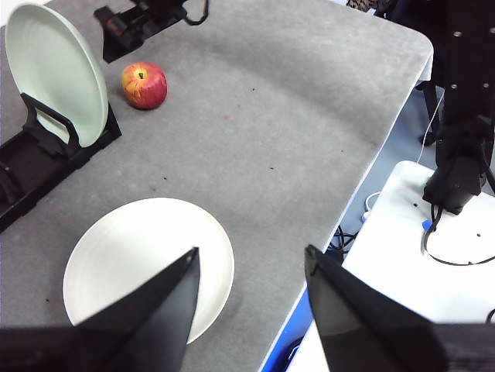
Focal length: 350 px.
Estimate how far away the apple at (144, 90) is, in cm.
56.6
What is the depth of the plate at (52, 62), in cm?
49.5
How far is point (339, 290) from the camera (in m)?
0.095
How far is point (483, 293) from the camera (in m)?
0.459
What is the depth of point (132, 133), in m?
0.581
